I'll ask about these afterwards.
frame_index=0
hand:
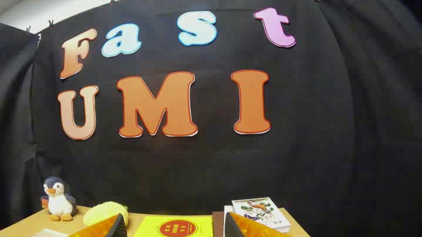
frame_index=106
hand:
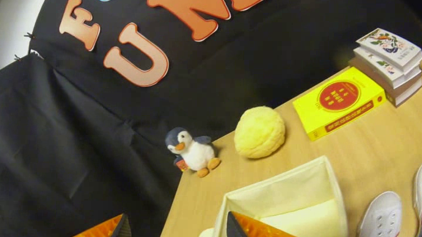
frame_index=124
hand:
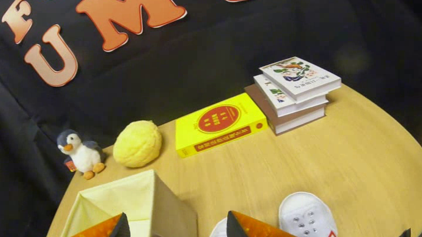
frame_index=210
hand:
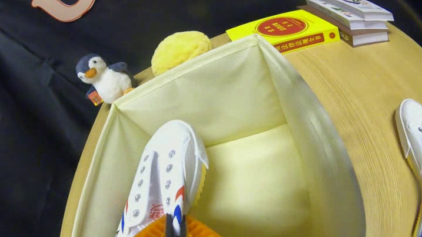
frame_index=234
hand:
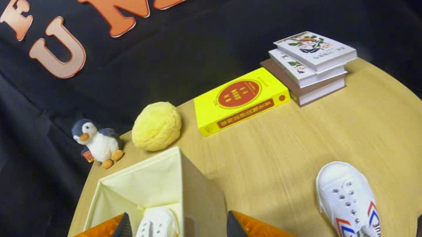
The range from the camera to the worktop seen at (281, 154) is 36.4 cm.
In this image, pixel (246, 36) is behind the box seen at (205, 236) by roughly 47.8 cm.
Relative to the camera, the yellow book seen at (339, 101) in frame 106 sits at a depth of 44.8 cm.
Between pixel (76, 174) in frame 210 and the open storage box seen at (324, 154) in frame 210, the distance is 57.5 cm.
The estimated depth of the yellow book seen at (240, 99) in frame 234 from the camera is 51.9 cm.
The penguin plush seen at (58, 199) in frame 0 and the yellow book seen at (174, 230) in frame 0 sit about 48.6 cm from each other.
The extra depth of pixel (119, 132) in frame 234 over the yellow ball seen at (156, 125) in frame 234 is 42.1 cm.
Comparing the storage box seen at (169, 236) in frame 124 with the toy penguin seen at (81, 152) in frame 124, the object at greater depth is the toy penguin.
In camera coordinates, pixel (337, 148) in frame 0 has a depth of 79.2 cm.
